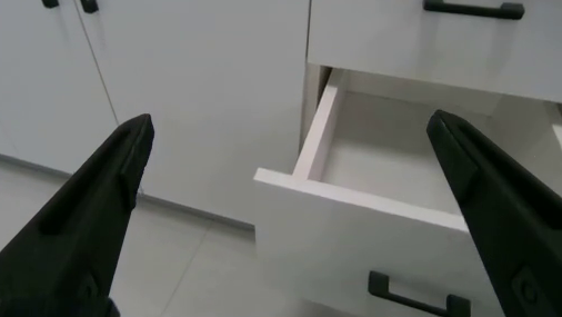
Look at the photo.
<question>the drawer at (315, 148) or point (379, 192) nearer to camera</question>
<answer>drawer at (315, 148)</answer>
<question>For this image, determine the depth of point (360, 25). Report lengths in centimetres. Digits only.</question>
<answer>45.4</answer>
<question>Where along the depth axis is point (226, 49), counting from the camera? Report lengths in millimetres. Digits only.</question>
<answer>524</answer>
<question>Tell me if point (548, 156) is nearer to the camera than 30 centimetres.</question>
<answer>No.</answer>
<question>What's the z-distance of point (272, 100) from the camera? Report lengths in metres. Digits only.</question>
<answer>0.562</answer>
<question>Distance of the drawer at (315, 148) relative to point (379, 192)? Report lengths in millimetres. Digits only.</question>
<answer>176</answer>
